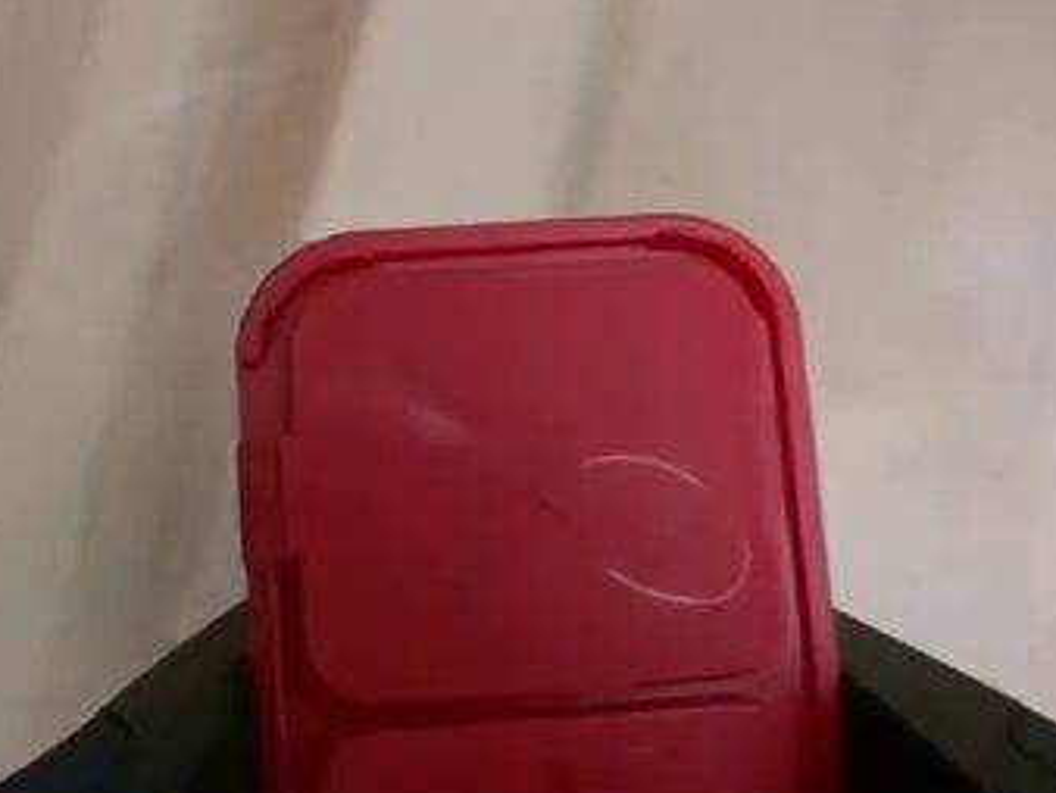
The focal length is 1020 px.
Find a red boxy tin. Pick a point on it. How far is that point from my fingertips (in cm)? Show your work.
Where the fingertips would meet: at (533, 630), depth ≈ 10.9 cm
Red boxy tin: at (535, 535), depth ≈ 7.6 cm
Ahead = object depth - fingertip depth = 7.6 - 10.9 = -3.3 cm
Right of the fingertips ≈ -0.3 cm
Down from the fingertips ≈ -1.3 cm
Straight-line distance = sqrt(ahead^2 + right^2 + down^2) = sqrt((-3.3)^2 + (-0.3)^2 + (-1.3)^2) = 3.6 cm
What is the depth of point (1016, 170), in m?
0.185
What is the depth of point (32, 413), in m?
0.178
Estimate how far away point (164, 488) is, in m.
0.177
